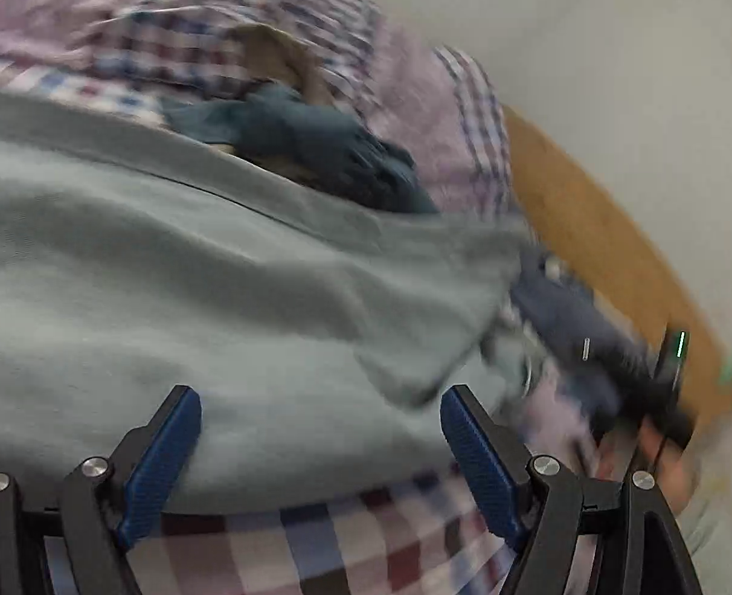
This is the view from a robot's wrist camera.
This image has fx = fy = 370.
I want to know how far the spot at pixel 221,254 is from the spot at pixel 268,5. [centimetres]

60.9

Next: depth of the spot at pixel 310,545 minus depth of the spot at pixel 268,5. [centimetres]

-37.9

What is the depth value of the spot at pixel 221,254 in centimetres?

18.2

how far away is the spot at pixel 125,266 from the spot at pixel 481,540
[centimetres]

26.5

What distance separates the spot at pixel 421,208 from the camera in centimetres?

40.4

